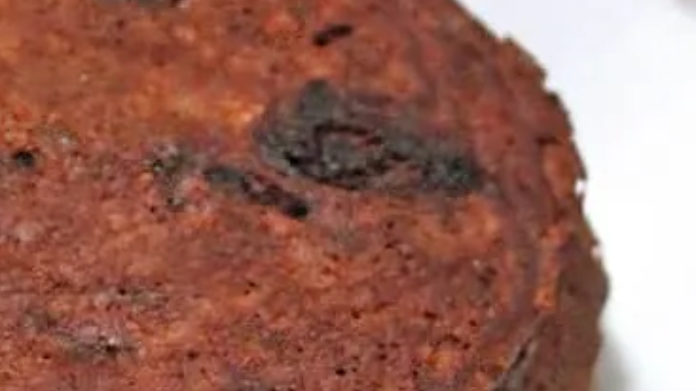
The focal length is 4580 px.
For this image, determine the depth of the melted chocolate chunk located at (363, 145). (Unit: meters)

approximately 0.538 m

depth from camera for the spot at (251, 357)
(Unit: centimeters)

approximately 51.1 cm

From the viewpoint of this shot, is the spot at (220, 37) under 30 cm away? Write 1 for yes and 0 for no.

0

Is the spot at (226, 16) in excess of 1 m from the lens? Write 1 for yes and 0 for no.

0

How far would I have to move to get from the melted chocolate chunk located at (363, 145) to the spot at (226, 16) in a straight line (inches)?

approximately 1.0 in

